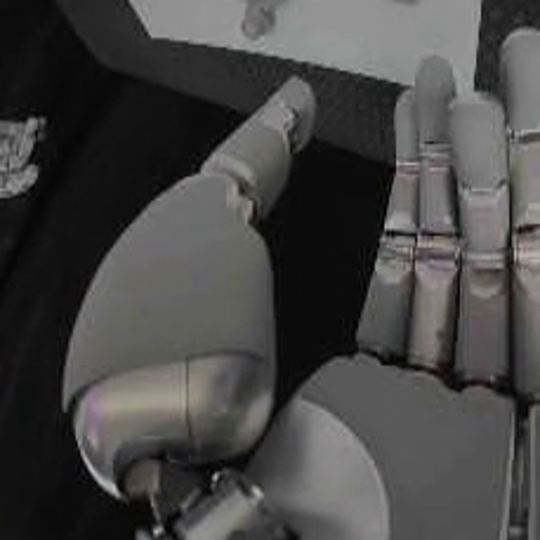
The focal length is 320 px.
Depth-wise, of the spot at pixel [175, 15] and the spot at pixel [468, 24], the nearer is the spot at pixel [468, 24].
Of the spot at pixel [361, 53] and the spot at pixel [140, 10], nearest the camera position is the spot at pixel [361, 53].
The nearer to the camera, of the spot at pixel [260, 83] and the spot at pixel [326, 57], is the spot at pixel [326, 57].
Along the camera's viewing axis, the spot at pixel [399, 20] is 15.1 centimetres out.
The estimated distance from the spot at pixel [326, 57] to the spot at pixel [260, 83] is 10.4 centimetres.
